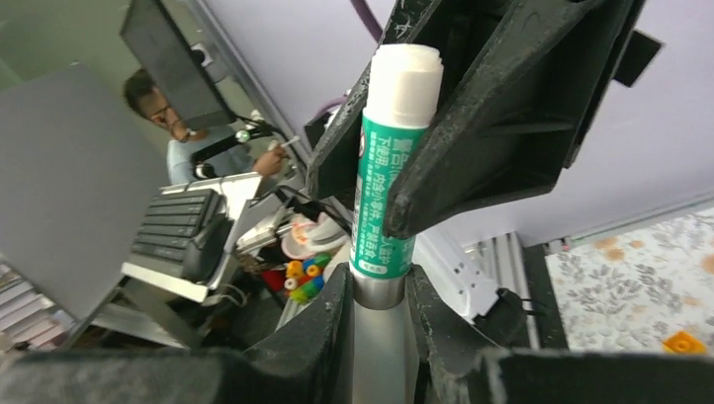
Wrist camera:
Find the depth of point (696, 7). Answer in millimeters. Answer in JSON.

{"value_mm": 580}

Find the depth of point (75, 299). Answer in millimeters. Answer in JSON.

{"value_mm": 1916}

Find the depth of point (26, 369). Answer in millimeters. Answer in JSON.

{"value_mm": 33}

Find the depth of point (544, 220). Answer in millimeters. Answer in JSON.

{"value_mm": 821}

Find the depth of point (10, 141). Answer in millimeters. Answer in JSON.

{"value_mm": 1930}

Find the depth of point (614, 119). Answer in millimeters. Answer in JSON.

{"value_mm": 686}

